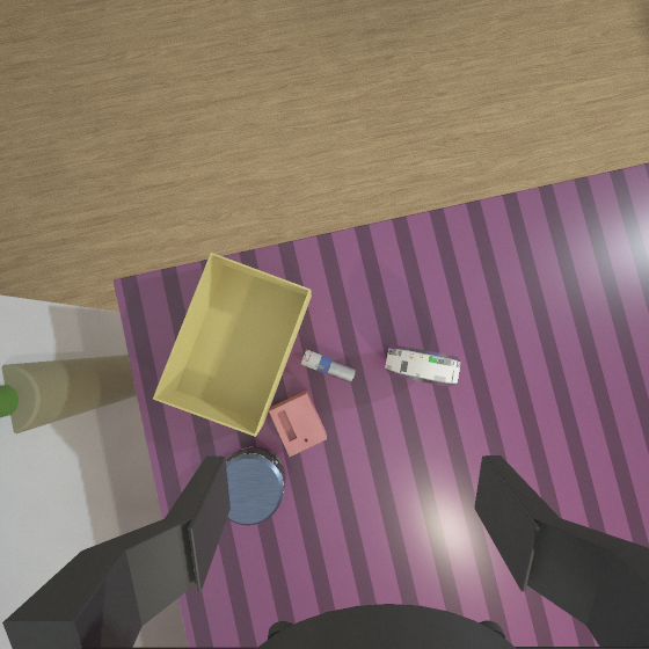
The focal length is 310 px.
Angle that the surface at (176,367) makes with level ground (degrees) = 90
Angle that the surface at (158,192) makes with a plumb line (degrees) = 90
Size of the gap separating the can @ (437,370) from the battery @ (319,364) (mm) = 38
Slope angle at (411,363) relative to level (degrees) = 34
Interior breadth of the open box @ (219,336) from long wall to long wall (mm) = 122
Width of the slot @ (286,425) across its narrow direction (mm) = 11
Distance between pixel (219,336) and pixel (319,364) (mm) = 139
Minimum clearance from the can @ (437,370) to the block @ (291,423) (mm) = 102
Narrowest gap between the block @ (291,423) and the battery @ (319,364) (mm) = 30
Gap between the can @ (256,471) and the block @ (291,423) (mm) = 19
